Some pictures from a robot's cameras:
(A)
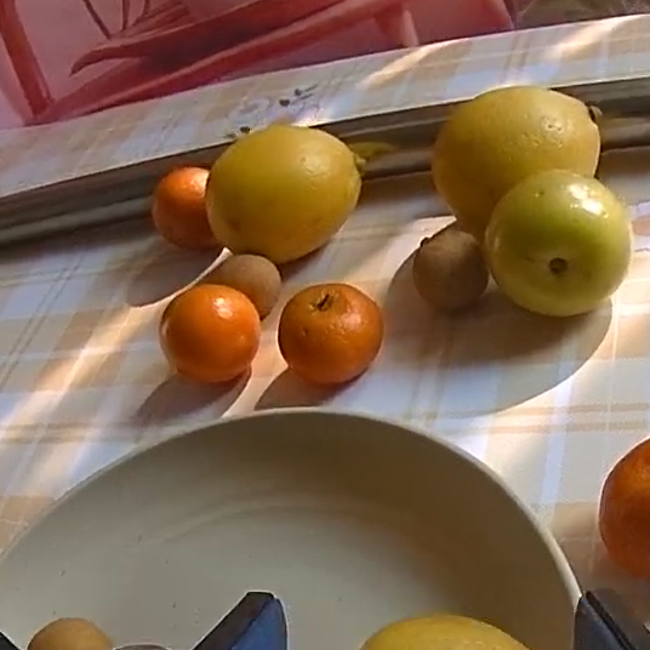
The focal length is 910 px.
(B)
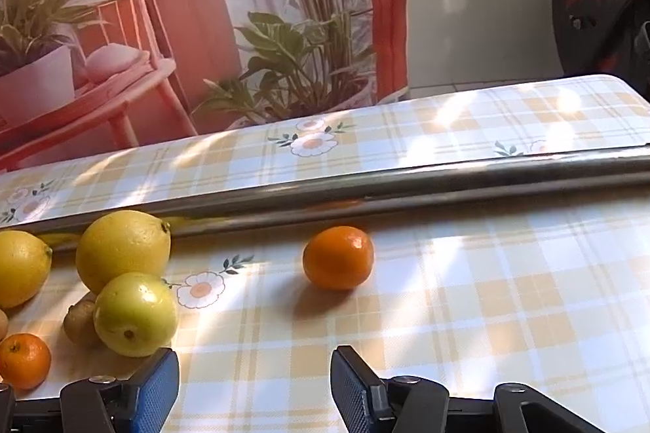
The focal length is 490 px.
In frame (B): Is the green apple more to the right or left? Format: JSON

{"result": "left"}

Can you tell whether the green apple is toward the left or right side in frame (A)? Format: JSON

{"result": "right"}

